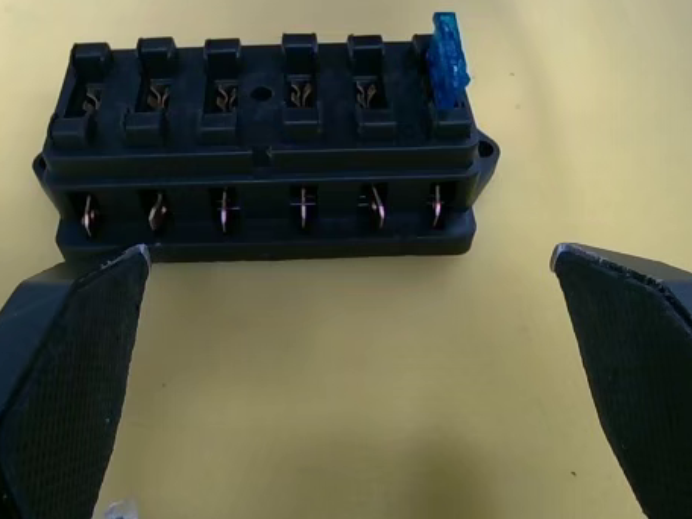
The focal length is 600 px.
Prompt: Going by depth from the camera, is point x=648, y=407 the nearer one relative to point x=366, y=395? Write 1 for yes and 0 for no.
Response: 1

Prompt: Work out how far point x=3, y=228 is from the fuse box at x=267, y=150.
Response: 7.2 centimetres

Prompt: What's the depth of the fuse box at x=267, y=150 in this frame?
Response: 12.1 centimetres

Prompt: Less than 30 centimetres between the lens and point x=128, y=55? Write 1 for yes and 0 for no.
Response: 1

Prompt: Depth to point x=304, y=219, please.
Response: 13.1 centimetres

